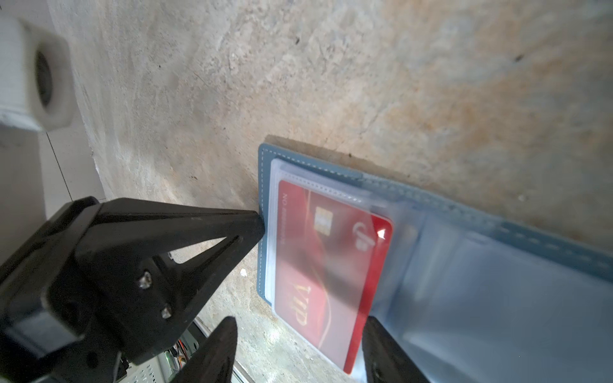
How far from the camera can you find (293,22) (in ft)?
0.29

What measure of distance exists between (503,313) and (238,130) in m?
0.14

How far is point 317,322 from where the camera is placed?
0.375 feet

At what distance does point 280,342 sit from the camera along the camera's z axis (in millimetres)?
170

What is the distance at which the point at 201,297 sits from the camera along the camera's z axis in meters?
0.12

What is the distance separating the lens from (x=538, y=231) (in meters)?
0.06

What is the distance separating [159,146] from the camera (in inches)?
8.09

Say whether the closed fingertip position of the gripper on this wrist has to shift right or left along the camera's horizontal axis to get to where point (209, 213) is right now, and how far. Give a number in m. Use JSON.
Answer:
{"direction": "left", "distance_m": 0.047}

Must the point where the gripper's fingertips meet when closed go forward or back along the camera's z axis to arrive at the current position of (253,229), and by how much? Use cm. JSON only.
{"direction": "forward", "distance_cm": 3.4}

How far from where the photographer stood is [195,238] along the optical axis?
0.11 m

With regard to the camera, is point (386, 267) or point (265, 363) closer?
point (386, 267)

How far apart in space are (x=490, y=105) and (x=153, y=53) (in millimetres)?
210

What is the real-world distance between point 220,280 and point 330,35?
0.411 ft

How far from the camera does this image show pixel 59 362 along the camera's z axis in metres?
0.07

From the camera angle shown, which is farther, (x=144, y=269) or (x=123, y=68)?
(x=123, y=68)

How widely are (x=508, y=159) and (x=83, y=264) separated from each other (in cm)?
14.4

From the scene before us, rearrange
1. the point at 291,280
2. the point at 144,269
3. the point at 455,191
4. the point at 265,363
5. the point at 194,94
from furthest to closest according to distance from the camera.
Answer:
the point at 265,363, the point at 194,94, the point at 291,280, the point at 144,269, the point at 455,191

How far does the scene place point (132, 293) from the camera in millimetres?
94

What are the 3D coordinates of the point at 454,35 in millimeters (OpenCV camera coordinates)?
(45, -46, 61)

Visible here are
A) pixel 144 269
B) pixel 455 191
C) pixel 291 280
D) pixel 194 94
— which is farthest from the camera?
pixel 194 94

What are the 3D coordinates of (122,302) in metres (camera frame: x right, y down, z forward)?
(-0.074, 0.038, 0.091)

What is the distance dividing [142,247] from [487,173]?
129 millimetres

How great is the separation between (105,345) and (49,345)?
0.03 metres

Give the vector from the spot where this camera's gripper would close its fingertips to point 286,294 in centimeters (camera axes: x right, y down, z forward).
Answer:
(-0.4, -0.3, 3.2)

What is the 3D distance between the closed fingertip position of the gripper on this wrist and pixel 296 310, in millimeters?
30

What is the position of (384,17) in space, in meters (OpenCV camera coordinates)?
(0.029, -0.058, 0.070)

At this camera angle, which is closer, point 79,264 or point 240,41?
point 79,264
